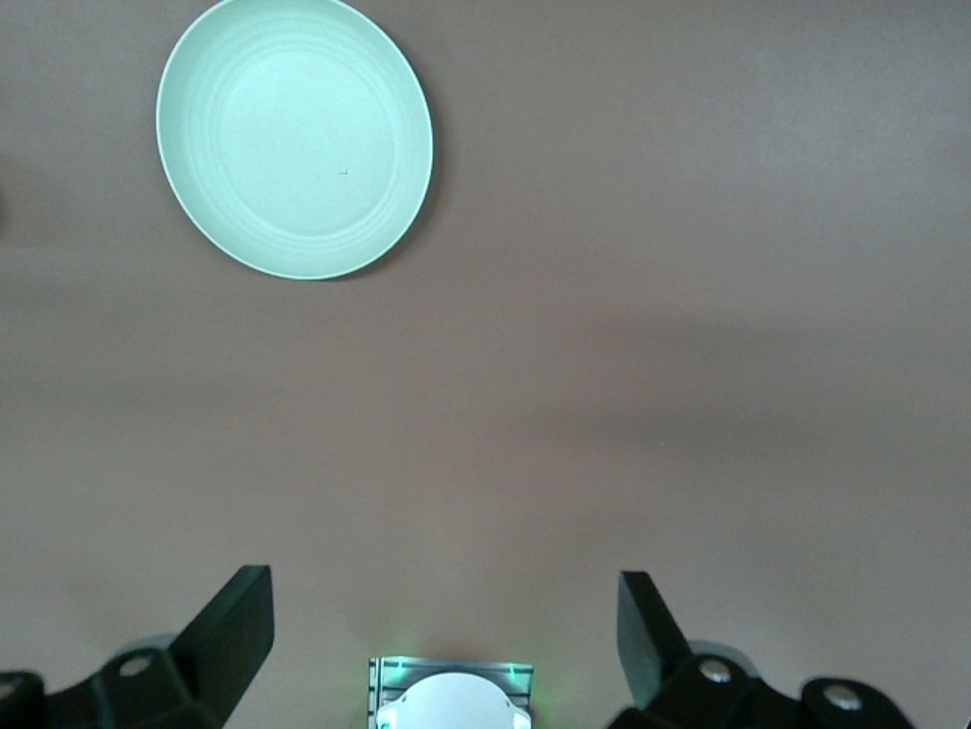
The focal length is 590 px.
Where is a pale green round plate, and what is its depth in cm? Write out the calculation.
Location: (295, 120)
Edge pixels: (158, 139), (431, 139)
Apparent size = 431 - 158 = 273 px
Actual size ≈ 22.5 cm
Depth = focal length × actual size / apparent size = 590 × 22.5 / 273 = 48.6 cm
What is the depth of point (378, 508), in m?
0.63
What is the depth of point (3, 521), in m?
0.62
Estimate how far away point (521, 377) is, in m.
0.58
